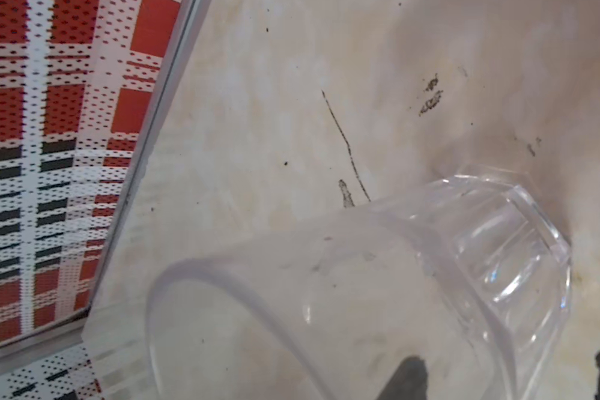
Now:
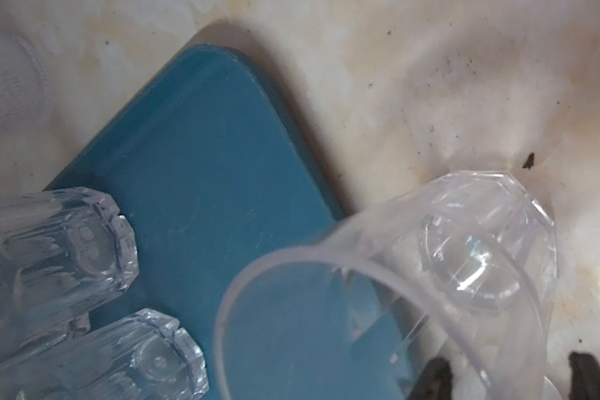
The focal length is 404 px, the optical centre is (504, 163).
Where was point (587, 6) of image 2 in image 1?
out of view
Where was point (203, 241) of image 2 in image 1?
out of view
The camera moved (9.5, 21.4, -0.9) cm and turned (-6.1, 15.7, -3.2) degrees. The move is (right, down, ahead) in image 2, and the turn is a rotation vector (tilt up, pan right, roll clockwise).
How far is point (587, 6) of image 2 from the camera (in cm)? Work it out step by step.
Same point in image 1: out of view, so can't triangulate
Depth: about 14.4 cm
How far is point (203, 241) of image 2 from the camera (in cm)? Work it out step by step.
Same point in image 1: out of view, so can't triangulate
Depth: about 23.2 cm
